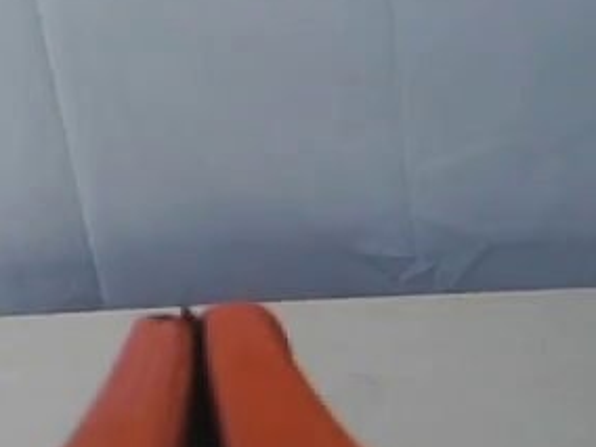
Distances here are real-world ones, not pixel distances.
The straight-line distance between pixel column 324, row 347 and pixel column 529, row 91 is 9in.
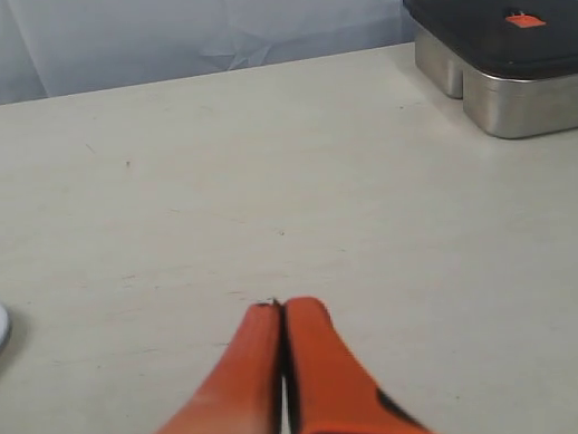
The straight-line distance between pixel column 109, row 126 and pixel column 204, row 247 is 10in.
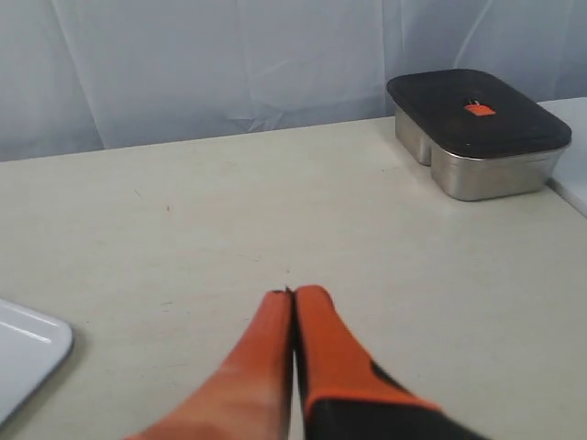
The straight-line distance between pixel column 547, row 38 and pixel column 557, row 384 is 25in.
